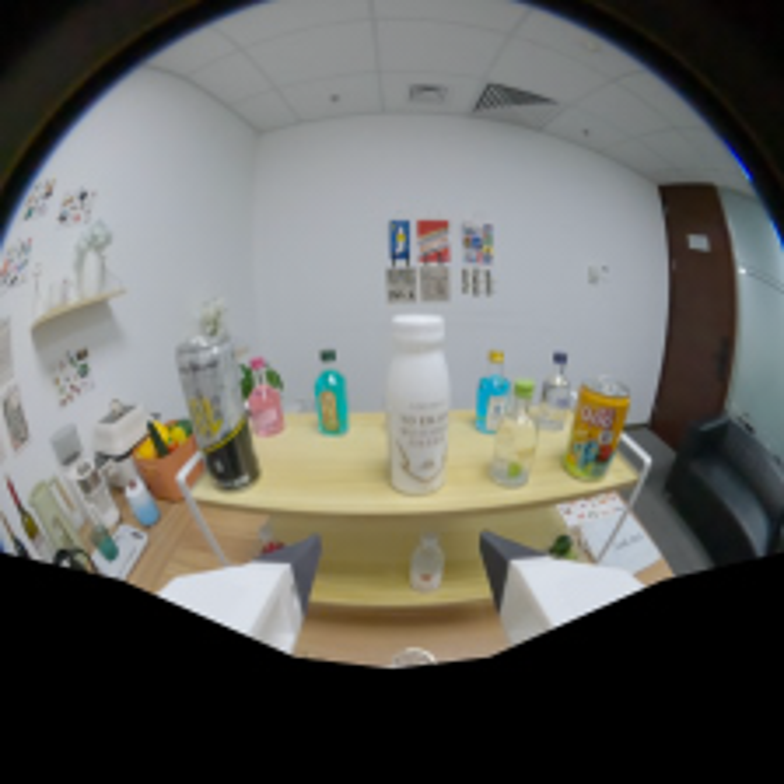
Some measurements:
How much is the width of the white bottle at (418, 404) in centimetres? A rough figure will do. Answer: about 5cm
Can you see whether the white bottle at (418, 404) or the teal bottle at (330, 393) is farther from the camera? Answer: the teal bottle
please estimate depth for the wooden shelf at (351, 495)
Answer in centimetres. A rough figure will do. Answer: about 26cm
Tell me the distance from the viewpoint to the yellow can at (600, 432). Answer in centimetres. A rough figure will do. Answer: about 23cm
